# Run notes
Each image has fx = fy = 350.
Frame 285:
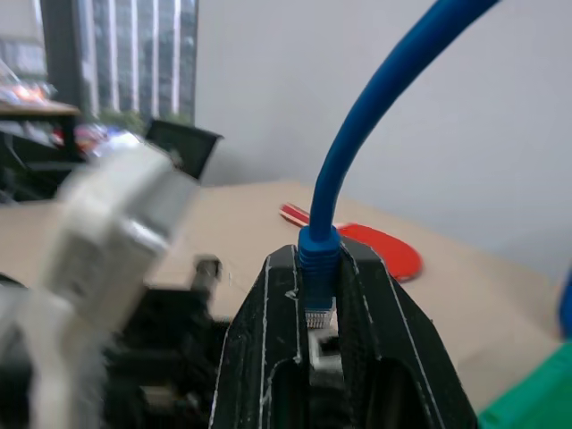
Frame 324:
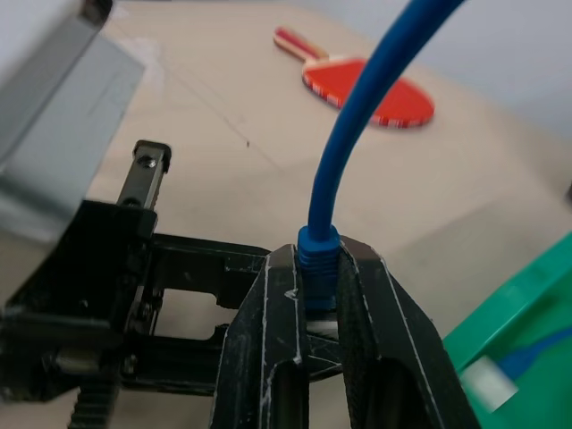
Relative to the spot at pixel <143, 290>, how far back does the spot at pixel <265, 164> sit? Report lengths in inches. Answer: 6.5
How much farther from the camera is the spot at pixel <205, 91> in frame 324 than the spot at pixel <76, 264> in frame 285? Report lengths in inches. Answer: 9.7
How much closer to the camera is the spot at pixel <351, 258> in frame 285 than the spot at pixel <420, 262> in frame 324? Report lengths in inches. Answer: 5.7
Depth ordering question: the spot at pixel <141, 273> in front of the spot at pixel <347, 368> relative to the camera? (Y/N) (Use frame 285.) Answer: N
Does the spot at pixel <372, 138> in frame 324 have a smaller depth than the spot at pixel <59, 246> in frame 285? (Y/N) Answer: N
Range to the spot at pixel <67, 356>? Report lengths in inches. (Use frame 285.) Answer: 4.1
